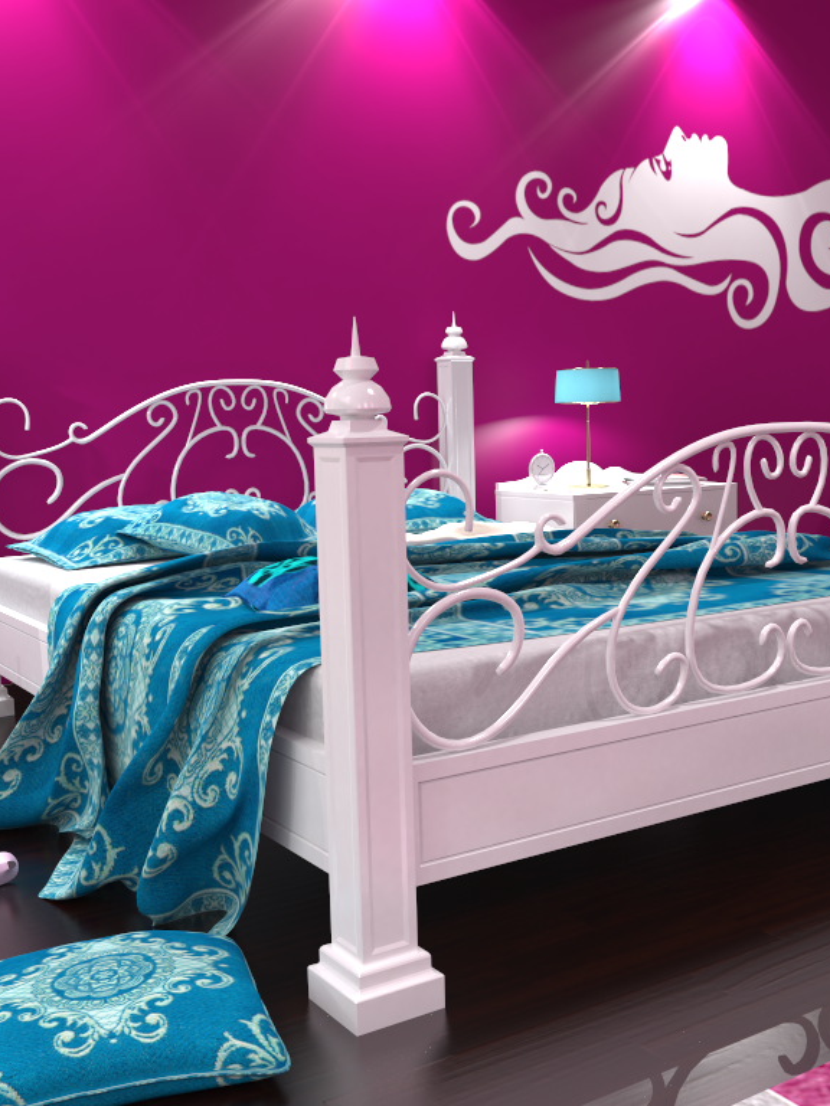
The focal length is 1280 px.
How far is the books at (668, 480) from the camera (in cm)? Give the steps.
Endpoints: (624, 479), (690, 480)
Actual span ≈ 23.6 cm
Apparent span = √((690 − 624)² + (480 − 479)²) = 66 px
Distance = focal length × actual span ÷ apparent span = 1280 × 23.6 ÷ 66 = 457.7 cm
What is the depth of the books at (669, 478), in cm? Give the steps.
Endpoints: (622, 479), (707, 477)
Actual span ≈ 30.5 cm
Apparent span = √((707 − 622)² + (479 − 477)²) = 85 px
Distance = focal length × actual span ÷ apparent span = 1280 × 30.5 ÷ 85 = 459.3 cm
